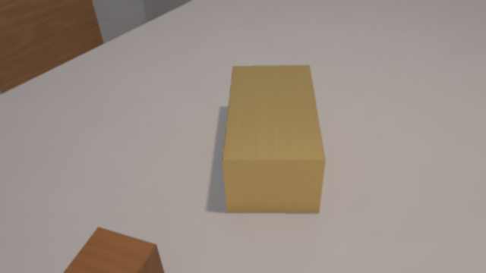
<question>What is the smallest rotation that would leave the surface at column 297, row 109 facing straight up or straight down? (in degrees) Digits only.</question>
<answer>0</answer>
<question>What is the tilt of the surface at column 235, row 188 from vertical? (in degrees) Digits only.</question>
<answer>0</answer>
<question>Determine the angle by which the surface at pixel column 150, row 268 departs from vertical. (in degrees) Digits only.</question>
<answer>0</answer>
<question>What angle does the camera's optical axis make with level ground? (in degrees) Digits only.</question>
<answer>40</answer>
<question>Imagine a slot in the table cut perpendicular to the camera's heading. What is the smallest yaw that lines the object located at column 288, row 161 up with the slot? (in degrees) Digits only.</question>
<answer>88</answer>
